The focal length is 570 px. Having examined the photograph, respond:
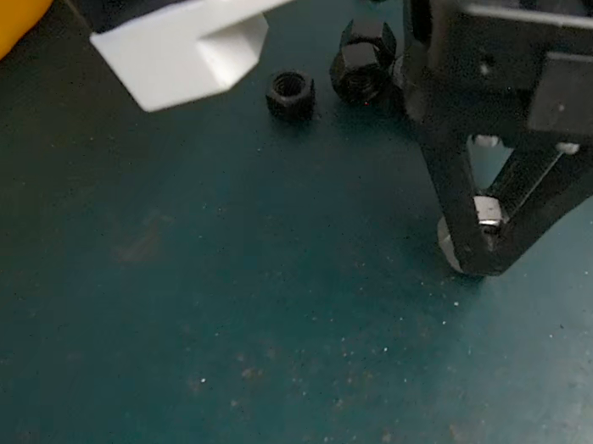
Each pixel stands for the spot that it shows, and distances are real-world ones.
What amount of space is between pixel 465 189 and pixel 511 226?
0.092ft

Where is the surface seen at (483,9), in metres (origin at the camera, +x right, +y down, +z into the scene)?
(0.032, -0.034, 0.095)

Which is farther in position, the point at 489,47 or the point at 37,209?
the point at 37,209

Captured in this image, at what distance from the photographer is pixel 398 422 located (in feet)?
0.556

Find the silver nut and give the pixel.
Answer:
(485, 213)

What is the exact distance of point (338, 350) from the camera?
0.184 metres

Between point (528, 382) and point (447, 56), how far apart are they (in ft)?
0.368

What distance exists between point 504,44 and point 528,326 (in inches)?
4.34

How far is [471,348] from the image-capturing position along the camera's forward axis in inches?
6.99

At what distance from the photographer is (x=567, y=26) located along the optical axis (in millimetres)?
94

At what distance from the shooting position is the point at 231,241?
0.209 m

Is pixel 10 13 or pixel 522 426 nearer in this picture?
pixel 522 426

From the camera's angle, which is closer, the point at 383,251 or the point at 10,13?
the point at 383,251

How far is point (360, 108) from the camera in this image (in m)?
0.233

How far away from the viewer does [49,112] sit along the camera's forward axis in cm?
24.7

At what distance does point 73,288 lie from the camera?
0.679 ft

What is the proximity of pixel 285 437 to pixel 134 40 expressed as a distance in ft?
0.353

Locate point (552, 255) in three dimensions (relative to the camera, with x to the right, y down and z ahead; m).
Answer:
(0.092, 0.011, 0.190)
